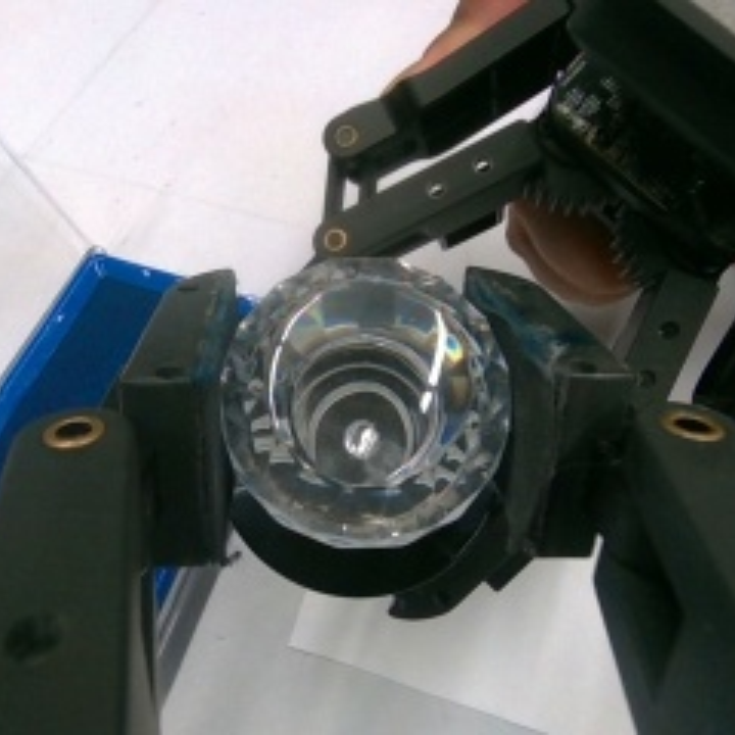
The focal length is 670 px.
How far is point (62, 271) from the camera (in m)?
0.269
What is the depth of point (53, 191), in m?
0.294
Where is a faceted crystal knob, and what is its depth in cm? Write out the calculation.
Position in the image: (365, 375)
Endpoints: (367, 258), (367, 546)
Span in the image = 546 - 258 = 288 px
True span ≈ 3.9 cm
Distance = focal length * true span / span in the image = 670 * 3.9 / 288 = 9.1 cm
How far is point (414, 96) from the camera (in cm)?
13.6
